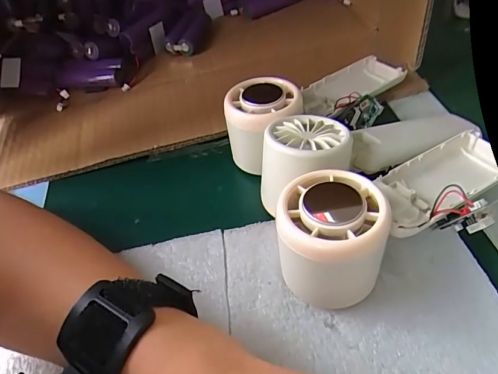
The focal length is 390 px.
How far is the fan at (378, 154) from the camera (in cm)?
27.5
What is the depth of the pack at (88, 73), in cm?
40.0
